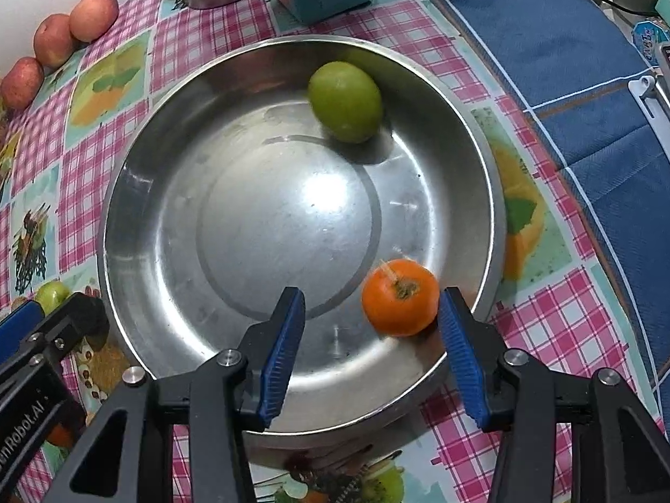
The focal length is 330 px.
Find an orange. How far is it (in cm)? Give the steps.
Location: (401, 293)
Endpoints: (394, 336), (405, 258)
Apparent size = sqrt((405 - 394)^2 + (336 - 258)^2) = 79 px
Physical size ≈ 3.6 cm
Distance from the camera = focal length * physical size / apparent size = 330 * 3.6 / 79 = 15.0 cm
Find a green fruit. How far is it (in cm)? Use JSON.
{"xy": [344, 97], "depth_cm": 16.9}
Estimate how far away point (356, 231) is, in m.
0.180
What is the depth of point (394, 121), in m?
0.193
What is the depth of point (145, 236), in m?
0.176
